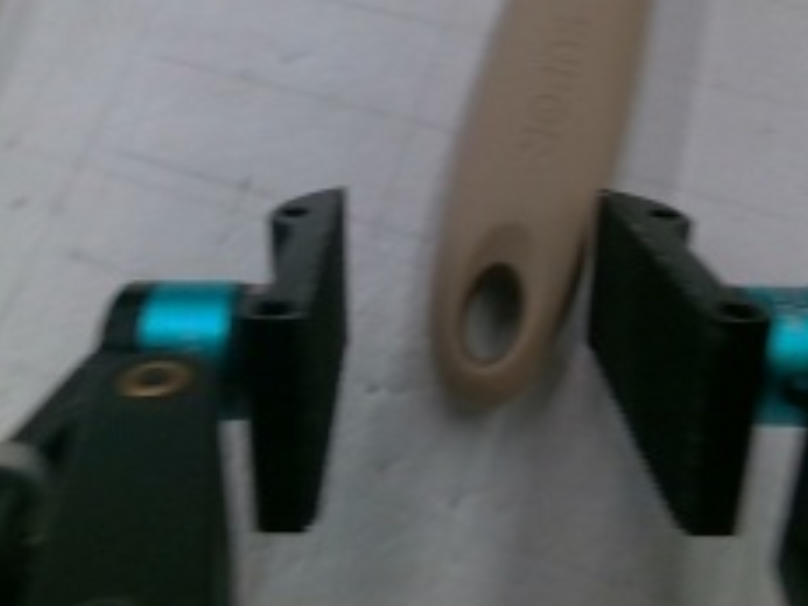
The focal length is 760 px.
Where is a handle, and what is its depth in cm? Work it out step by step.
Position in the image: (550, 103)
Opposite edges: (482, 70), (625, 117)
Size in the image = √((625 - 482)² + (117 - 70)²) = 151 px
Real size ≈ 2.2 cm
Distance = focal length × real size / size in the image = 760 × 2.2 / 151 = 11.1 cm
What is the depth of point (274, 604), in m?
0.104
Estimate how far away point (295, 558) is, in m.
0.106
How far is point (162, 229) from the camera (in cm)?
12.6
